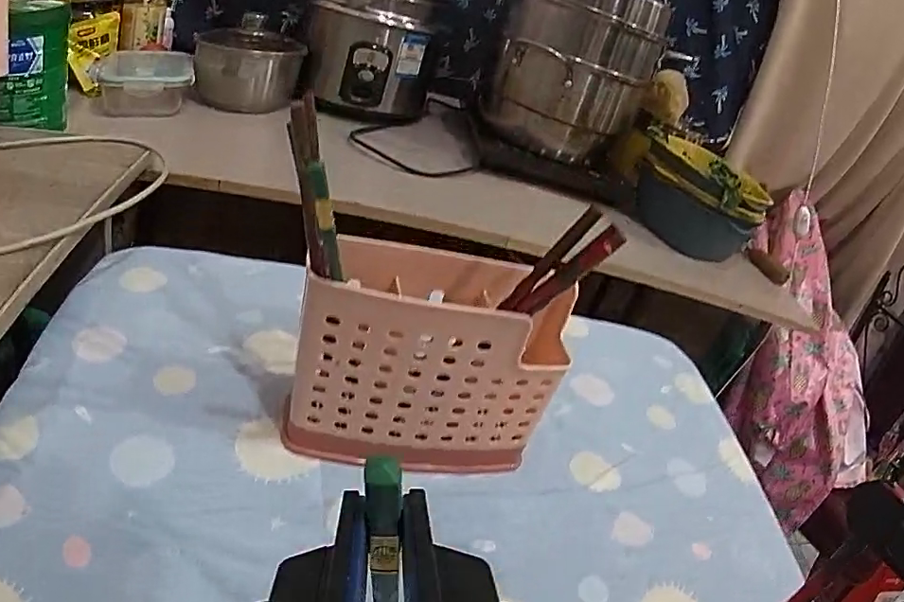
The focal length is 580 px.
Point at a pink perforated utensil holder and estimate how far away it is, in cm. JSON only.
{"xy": [447, 383], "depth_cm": 37.8}
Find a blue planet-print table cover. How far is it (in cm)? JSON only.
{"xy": [132, 499], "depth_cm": 34.9}
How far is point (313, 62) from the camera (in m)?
0.885
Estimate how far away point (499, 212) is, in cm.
76.8
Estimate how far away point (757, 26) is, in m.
0.944
